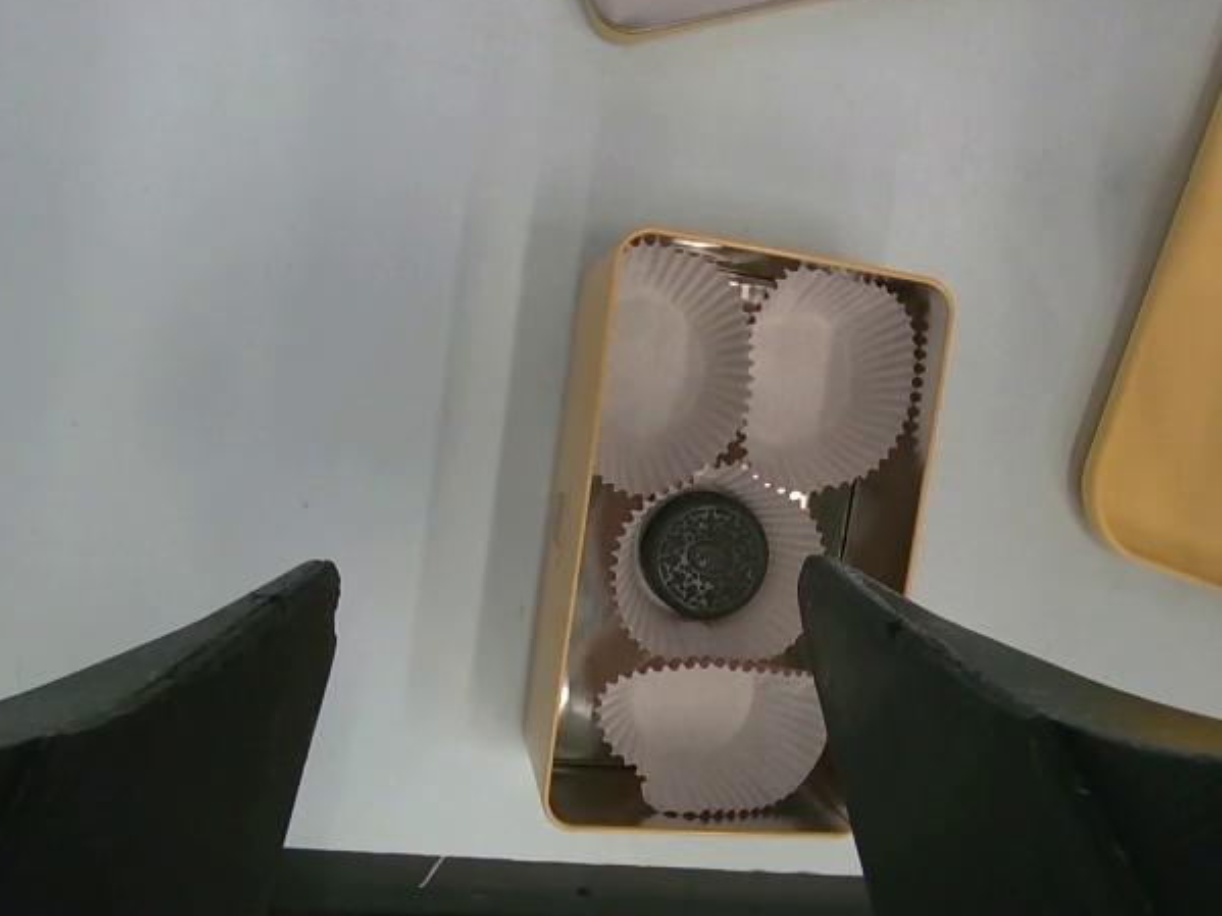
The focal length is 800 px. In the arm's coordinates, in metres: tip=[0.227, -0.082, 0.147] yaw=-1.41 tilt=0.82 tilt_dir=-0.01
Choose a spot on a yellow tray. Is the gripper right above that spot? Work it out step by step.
Yellow tray: pixel (1151, 484)
Where the gripper would land: (500, 502)
Offset right in the picture ≈ 0.274 m
Offset up in the picture ≈ 0.000 m
Picture right, in the arm's axes = (cos(yaw), sin(yaw)) = (cos(-1.41), sin(-1.41)) = (0.160, -0.987)
Picture up, in the arm's axes = (-sin(yaw), cos(yaw)) = (0.987, 0.160)
Move = offset right × picture right + offset up × picture up = 0.274 × (0.160, -0.987) + 0.000 × (0.987, 0.160) = (0.044, -0.270) m
Goal = tip + move = (0.227, -0.082) + (0.044, -0.270) = (0.271, -0.352) m
Length of the move = √(0.044² + (-0.270)²) = 0.274 m
Lined up (within 0.02 m)? 0.274 ≥ 0.02, so no
